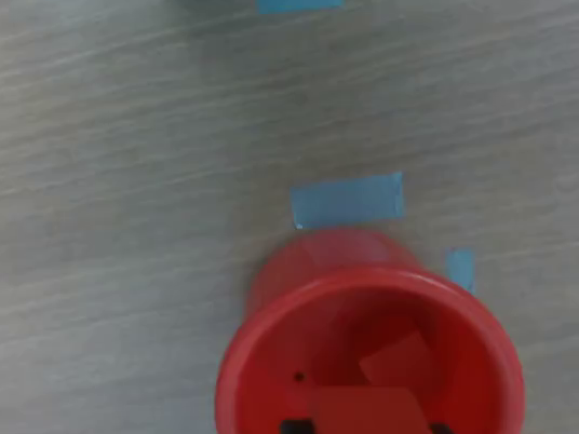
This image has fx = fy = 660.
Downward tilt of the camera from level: 75 degrees
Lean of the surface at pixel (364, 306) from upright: 79 degrees
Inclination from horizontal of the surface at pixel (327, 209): 1 degree
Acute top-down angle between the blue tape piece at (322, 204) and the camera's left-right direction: 6 degrees
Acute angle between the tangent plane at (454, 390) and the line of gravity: 4 degrees
